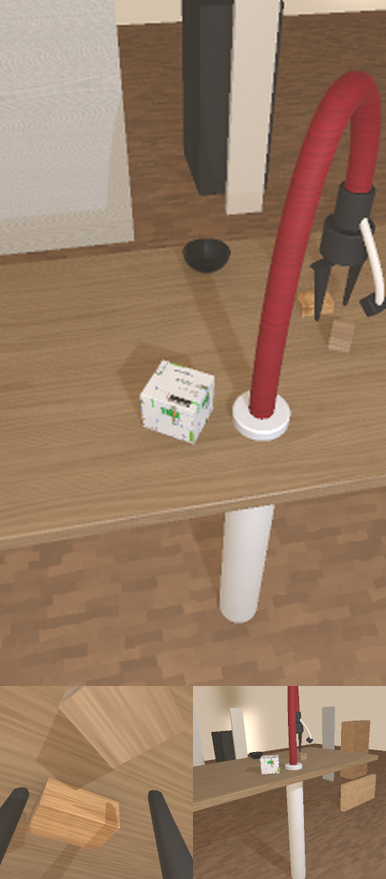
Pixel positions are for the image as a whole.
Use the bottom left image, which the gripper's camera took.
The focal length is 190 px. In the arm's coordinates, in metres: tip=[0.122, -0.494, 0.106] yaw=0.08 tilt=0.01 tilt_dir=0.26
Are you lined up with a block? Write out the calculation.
Block: pixel (74, 815)
Going straight down, the gripper lands at: (92, 755)
Error right in the picture ≈ -0.012 m
Error up in the picture ≈ -0.033 m
Picture right, in the arm's axes = (cos(yaw), sin(yaw)) = (cos(0.08), sin(0.08)) = (0.997, 0.080)
Picture up, in the arm's axes = (-sin(yaw), cos(yaw)) = (-0.080, 0.997)
Move = error right × picture right + error up × picture up = -0.012 × (0.997, 0.080) + (-0.033) × (-0.080, 0.997) = (-0.009, -0.034) m
Target = tip + move = (0.122, -0.494) + (-0.009, -0.034) = (0.113, -0.528) m
Length of the move = √((-0.009)² + (-0.034)²) = 0.035 m
Lined up (within 0.02 m)? 0.035 ≥ 0.02, so no
